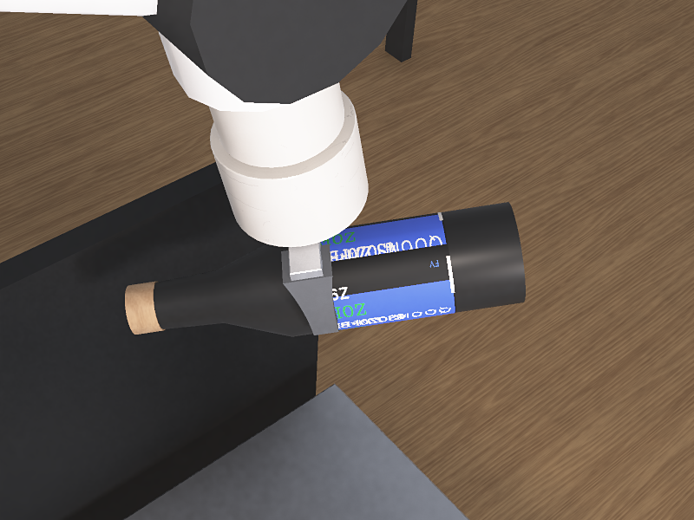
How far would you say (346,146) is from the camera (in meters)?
0.47

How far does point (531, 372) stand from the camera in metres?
1.69

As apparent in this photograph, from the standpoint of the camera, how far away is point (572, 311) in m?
1.79

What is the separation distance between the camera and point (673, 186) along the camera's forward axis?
2039 millimetres

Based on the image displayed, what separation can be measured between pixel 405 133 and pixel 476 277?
1.59 m

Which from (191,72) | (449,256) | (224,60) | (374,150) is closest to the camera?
(224,60)

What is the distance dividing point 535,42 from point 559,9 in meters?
0.18

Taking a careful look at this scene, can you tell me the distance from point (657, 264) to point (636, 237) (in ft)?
0.25

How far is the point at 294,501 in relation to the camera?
783 millimetres

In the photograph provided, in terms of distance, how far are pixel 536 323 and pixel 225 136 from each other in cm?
137.2

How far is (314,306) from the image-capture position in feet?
1.72

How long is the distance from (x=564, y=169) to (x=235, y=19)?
5.854ft

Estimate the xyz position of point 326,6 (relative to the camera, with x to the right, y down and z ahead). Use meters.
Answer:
(-0.008, -0.098, 0.376)

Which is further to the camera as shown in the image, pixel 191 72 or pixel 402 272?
pixel 402 272

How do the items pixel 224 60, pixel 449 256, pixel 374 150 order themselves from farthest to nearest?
pixel 374 150 → pixel 449 256 → pixel 224 60

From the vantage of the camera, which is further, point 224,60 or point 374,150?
point 374,150

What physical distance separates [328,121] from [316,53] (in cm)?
7.2

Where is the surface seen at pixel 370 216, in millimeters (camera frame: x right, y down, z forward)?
(47, -87, 1934)

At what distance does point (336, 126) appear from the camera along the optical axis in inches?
18.33

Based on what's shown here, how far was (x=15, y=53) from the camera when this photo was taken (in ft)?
7.38

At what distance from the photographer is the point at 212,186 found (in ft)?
2.16

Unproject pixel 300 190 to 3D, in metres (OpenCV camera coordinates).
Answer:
(-0.022, -0.033, 0.468)

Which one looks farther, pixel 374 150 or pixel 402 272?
pixel 374 150
